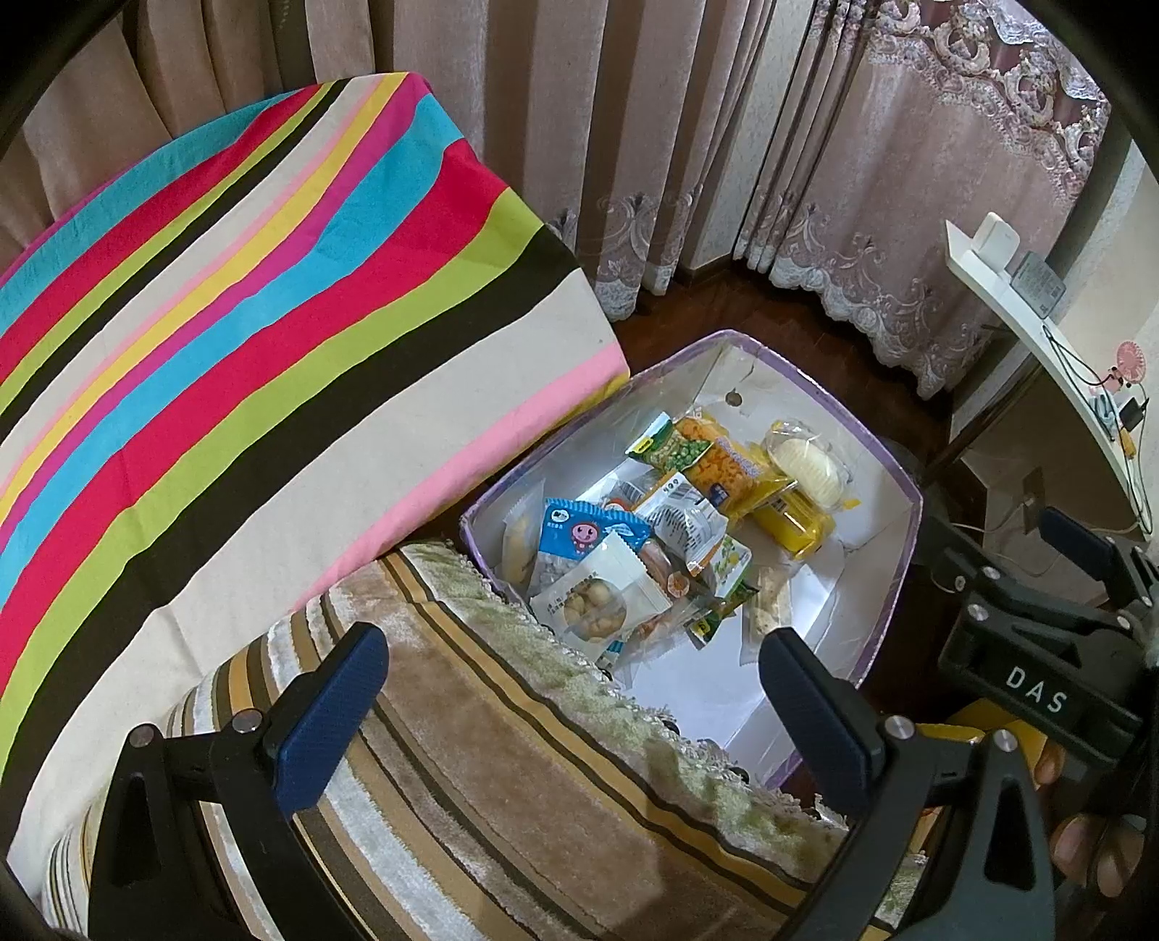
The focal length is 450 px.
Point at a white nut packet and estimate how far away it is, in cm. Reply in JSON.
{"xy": [605, 596], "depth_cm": 27.2}
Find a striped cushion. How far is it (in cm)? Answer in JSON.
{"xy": [303, 325], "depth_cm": 26.8}
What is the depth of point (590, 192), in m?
0.767
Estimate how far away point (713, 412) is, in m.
0.430
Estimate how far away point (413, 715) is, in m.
0.115
